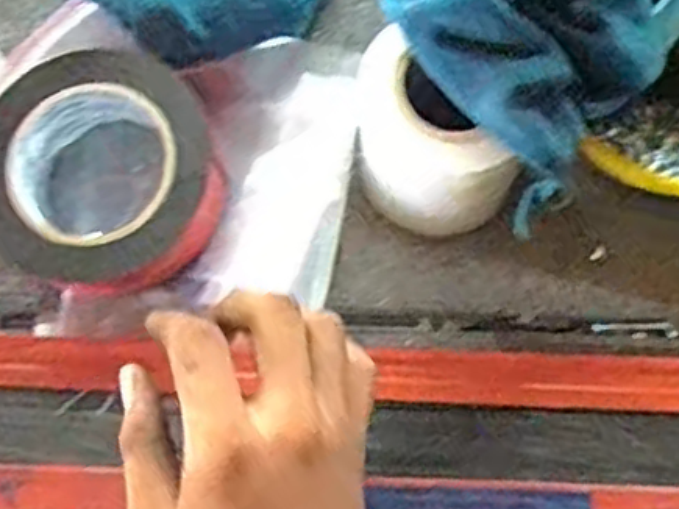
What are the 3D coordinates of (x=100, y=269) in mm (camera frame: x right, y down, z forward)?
(-115, 6, 473)

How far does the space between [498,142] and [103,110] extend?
0.682 feet

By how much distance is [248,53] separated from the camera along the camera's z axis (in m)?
0.522

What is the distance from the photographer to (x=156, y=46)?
0.509 meters

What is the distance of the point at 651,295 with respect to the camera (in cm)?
52.0

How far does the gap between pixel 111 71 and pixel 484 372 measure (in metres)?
0.248

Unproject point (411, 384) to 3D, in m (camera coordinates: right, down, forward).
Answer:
(0.036, 0.063, 0.483)

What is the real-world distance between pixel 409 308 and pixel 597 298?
101 mm

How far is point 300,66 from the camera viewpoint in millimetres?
527

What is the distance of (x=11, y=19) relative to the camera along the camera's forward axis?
1.830 ft

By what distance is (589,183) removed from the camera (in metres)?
0.515

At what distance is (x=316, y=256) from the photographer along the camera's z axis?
1.693ft

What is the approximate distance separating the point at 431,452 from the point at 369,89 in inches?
7.07

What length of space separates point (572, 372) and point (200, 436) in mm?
203

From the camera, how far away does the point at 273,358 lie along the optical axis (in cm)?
40.0

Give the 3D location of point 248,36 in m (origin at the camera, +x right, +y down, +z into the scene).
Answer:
(-0.049, -0.119, 0.521)

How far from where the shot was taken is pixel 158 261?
47.8cm

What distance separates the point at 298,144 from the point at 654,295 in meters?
0.209
